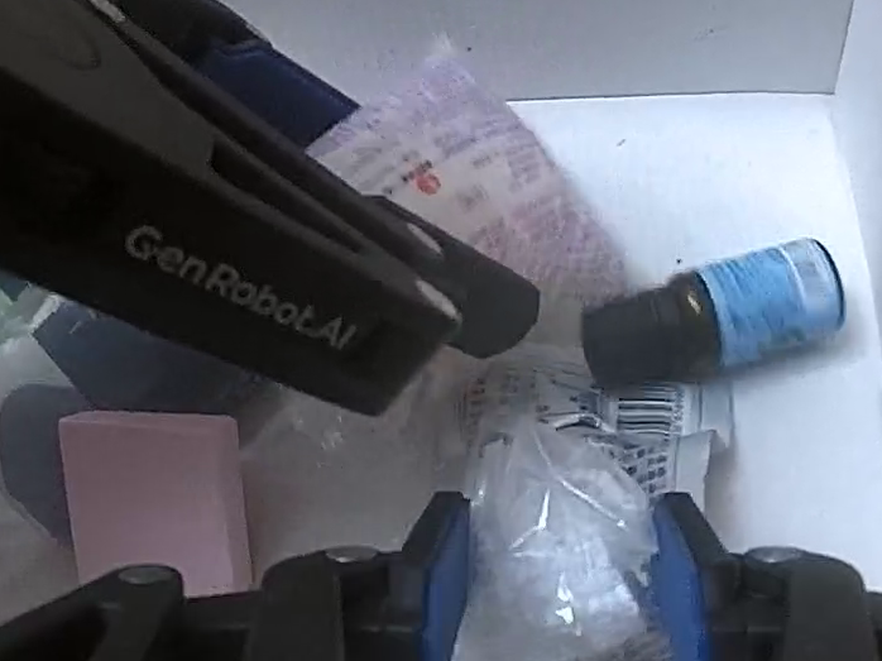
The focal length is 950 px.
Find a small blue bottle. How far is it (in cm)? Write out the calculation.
Location: (756, 306)
Opposite edges: (587, 358), (840, 279)
Size in the image = sqrt((840 - 587)**2 + (358 - 279)**2) = 265 px
True size ~ 6.3 cm
Distance from the camera = focal length * true size / size in the image = 950 * 6.3 / 265 = 22.6 cm
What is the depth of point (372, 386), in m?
0.120
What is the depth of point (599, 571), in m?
0.133
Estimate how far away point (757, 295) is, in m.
0.214
